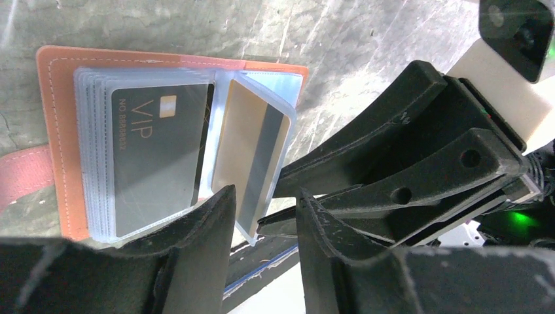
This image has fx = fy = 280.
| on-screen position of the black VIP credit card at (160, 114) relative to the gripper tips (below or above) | above |
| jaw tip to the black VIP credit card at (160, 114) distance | 6.5 centimetres |
